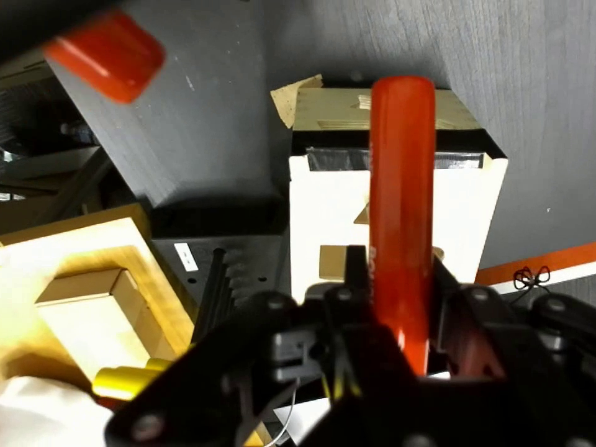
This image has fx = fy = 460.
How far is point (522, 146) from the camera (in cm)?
44.4
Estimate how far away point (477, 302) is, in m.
0.125
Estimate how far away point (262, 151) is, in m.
0.453
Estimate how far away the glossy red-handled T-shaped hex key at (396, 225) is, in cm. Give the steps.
Real size: about 1.9 cm
Edges: (369, 225), (431, 226)
Apparent size = sqrt((431 - 369)^2 + (226 - 225)^2) = 62 px
Depth = focal length * real size / apparent size = 460 * 1.9 / 62 = 14.1 cm
